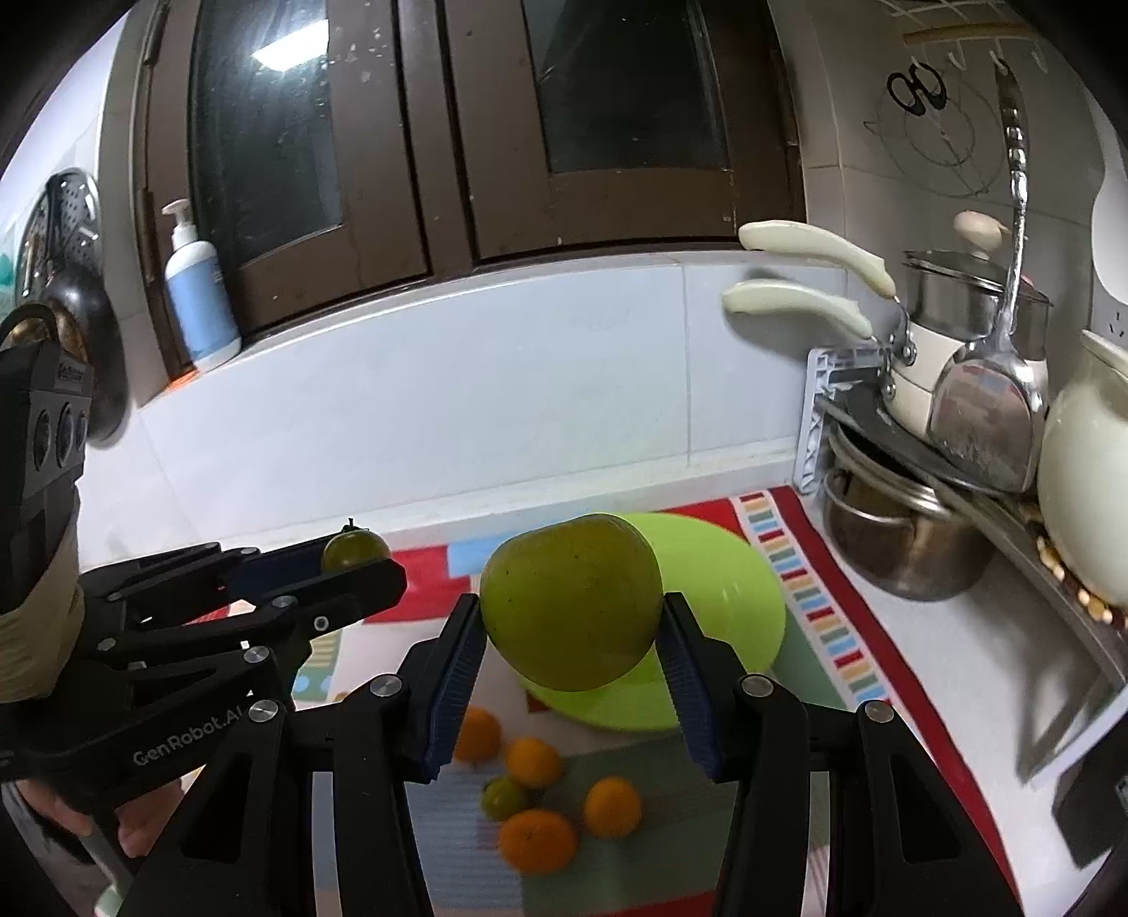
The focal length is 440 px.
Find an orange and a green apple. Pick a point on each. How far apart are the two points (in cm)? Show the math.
Orange: at (538, 839), depth ≈ 16.9 cm
Green apple: at (569, 593), depth ≈ 9.6 cm
Gap across the image ≈ 16.0 cm
Depth gap = 16.9 - 9.6 = 7.3 cm
Total distance = √(gap across the image² + depth gap²) = √(16.0² + 7.3²) = 17.6 cm
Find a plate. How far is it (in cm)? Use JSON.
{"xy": [730, 587], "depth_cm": 33.3}
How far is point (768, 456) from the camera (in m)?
0.43
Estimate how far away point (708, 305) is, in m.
0.35
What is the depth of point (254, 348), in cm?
32.2
